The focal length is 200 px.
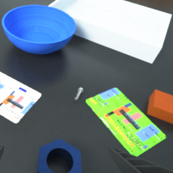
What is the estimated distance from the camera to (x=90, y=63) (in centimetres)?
31.4

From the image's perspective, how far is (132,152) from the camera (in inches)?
8.78

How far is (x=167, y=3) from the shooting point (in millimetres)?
536

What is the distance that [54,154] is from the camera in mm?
192

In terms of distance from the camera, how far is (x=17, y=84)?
0.248 m

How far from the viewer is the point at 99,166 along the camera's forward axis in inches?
7.99

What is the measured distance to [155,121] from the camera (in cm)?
26.3
